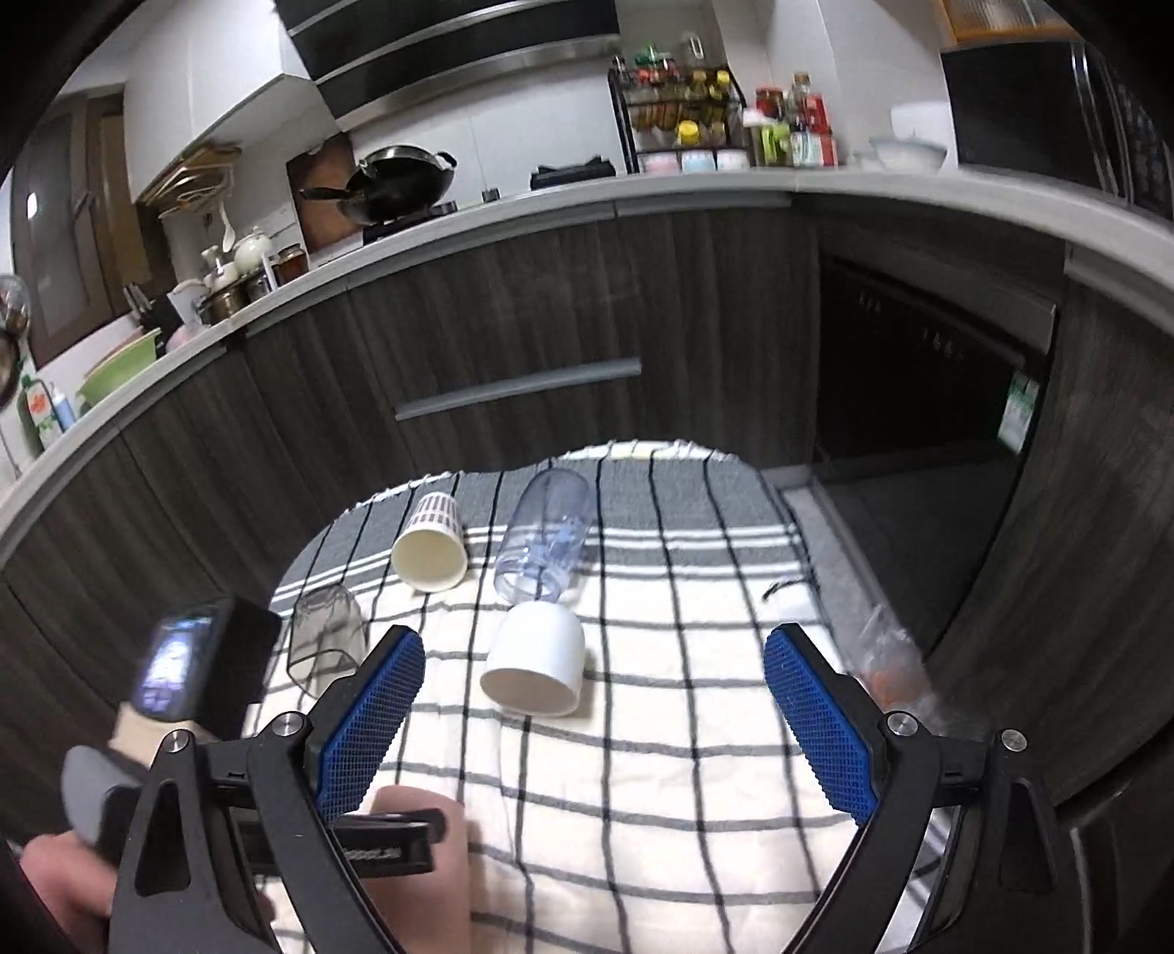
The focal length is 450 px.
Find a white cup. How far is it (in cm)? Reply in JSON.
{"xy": [536, 660], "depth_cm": 26.9}
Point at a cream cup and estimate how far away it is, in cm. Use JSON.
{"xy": [431, 542], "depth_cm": 39.9}
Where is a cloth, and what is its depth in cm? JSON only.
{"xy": [660, 771], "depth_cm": 25.2}
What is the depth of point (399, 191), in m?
0.846
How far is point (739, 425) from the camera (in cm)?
102.6
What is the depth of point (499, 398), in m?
0.991
